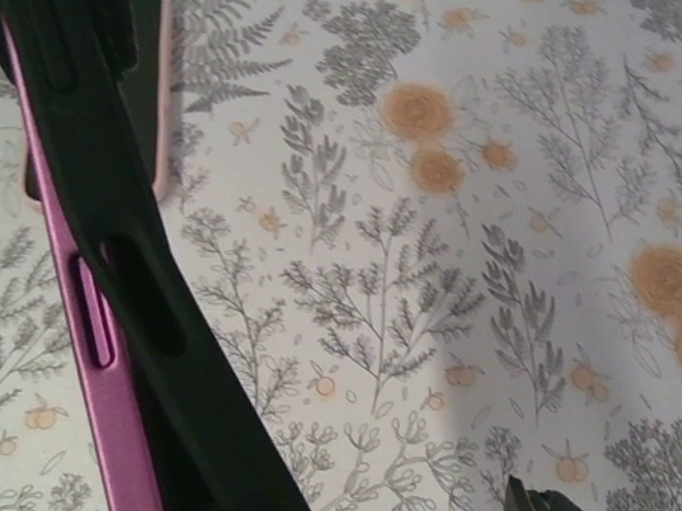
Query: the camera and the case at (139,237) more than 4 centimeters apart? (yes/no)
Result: yes
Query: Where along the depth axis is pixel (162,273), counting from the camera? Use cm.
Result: It's 9.6 centimeters away.
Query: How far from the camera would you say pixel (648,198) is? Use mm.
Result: 366 millimeters from the camera.
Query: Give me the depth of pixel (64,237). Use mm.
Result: Roughly 95 millimeters.
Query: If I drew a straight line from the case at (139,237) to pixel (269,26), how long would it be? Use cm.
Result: Around 34.6 centimeters, point to point.
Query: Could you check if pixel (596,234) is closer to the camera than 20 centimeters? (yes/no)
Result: no
